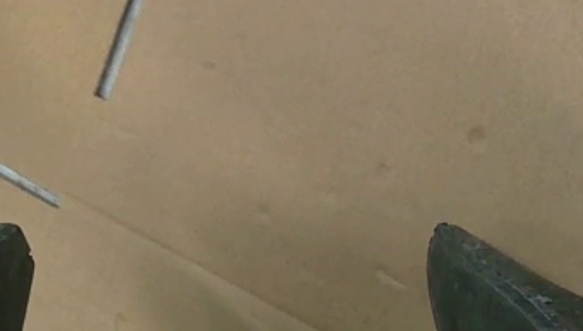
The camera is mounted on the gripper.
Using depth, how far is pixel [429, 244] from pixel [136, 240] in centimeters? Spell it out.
eight centimetres
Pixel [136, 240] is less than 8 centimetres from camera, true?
no
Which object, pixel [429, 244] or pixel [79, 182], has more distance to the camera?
pixel [79, 182]
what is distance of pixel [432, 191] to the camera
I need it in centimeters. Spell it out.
sixteen centimetres
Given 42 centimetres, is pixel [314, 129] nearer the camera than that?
yes
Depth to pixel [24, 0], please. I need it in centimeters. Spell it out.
twenty-one centimetres
